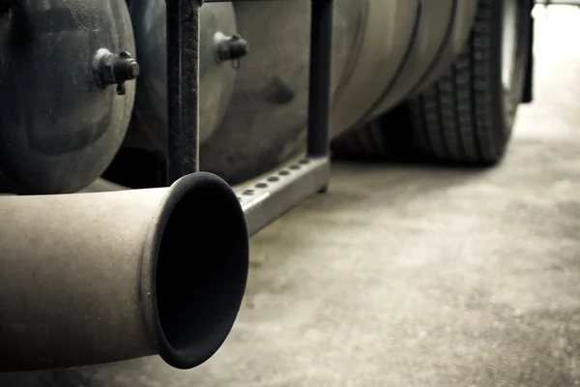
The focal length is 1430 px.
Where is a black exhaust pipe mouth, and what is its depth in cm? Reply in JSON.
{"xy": [195, 269], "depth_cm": 124.5}
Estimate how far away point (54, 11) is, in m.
1.192
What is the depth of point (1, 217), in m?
1.087
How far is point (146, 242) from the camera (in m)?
1.079
